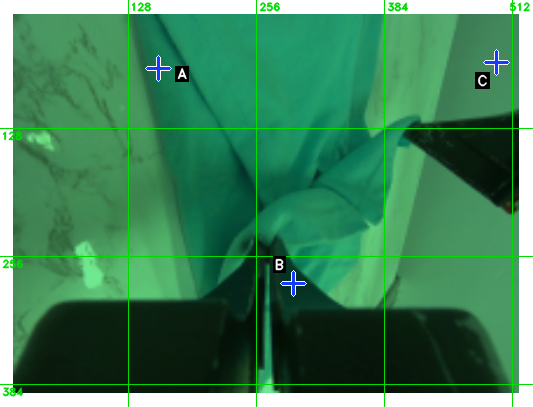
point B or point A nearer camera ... point B
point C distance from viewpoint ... 51.6 centimetres
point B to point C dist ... 62.4 centimetres
